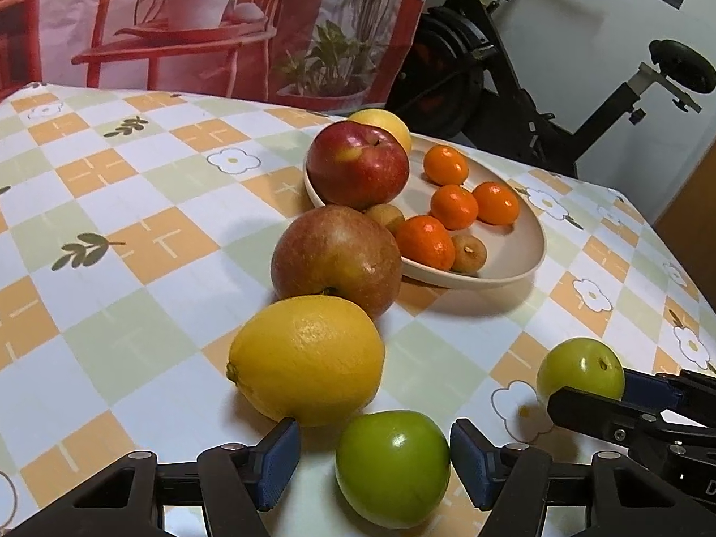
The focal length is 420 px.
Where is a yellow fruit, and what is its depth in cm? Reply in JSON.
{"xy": [308, 360], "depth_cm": 15.3}
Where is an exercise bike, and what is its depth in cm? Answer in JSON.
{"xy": [440, 97], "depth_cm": 119.5}
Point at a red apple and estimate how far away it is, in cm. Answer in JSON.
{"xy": [358, 166], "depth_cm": 24.8}
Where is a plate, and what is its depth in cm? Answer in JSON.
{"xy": [515, 250], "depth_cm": 31.7}
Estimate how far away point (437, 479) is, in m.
0.14
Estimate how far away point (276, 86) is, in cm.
88.1
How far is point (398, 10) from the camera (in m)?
0.93
